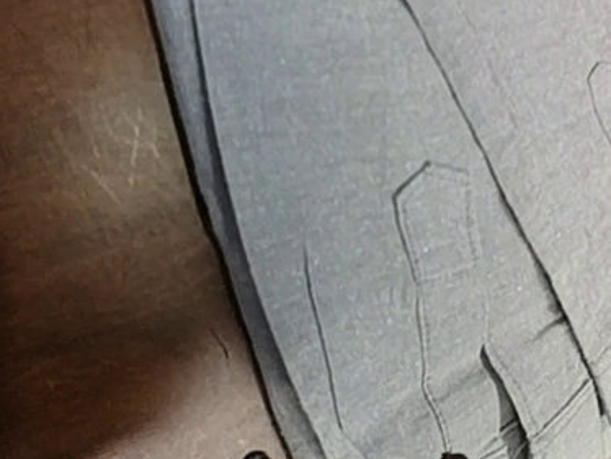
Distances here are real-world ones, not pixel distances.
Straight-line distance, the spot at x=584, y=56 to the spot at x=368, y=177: 4.4 inches.
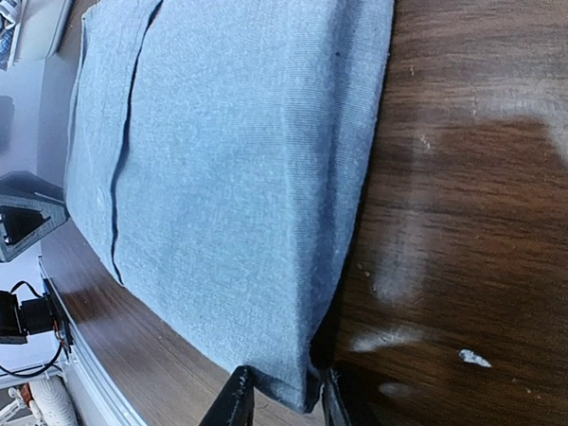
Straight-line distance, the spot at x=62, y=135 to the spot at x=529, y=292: 16.8 inches.
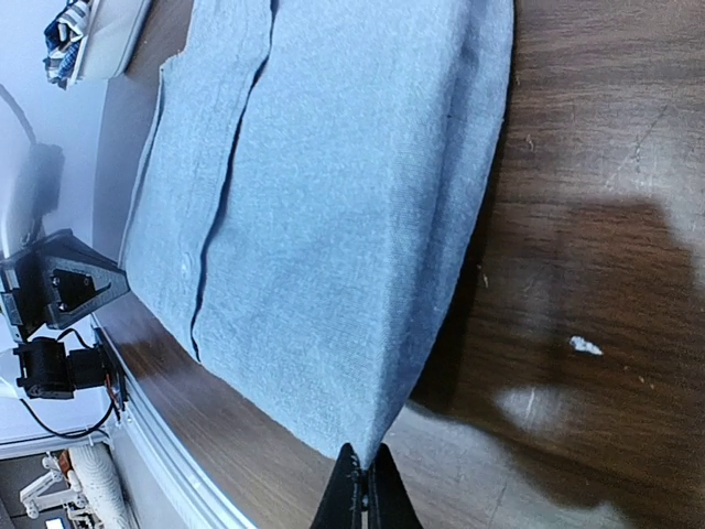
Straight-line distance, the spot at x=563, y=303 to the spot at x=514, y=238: 0.9 inches.
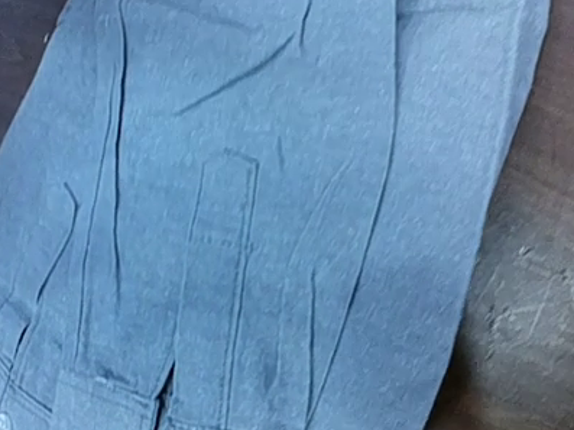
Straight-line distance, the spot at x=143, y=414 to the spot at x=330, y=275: 3.6 inches.
